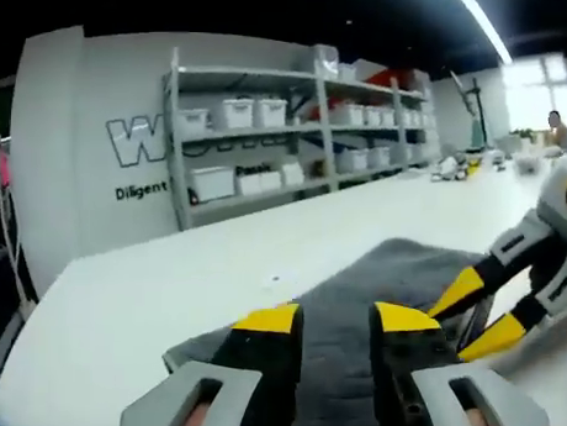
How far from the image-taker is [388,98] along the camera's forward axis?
3548 millimetres

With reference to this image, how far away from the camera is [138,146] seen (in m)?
2.205

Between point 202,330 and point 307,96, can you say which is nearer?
point 202,330

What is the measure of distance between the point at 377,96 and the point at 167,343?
399.6 cm

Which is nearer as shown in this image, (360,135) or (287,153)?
(287,153)

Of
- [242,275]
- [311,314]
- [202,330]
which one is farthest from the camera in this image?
[242,275]

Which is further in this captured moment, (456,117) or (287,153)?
(456,117)

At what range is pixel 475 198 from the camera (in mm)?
620

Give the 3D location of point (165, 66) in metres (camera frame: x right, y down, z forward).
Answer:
(-1.312, -1.464, 2.246)

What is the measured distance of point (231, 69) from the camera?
199.4 centimetres

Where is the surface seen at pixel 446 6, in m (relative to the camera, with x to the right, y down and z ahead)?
(2.081, -2.789, 2.194)

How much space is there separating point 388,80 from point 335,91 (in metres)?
1.919

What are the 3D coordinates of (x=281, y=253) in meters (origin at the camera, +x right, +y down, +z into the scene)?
(-0.005, 0.080, 0.517)

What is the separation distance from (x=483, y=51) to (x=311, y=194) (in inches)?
176.31

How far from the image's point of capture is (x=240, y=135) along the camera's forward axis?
210.7 cm

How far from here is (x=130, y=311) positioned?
337mm

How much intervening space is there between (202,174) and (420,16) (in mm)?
3508

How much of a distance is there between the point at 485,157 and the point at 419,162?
10.193 ft

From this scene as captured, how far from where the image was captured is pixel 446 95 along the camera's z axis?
179.44 inches

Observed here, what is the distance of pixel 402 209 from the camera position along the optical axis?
0.677 metres

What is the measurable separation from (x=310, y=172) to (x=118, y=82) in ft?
8.263

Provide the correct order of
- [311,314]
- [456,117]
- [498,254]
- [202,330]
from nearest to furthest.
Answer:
[498,254] < [311,314] < [202,330] < [456,117]

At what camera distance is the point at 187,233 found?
0.840m
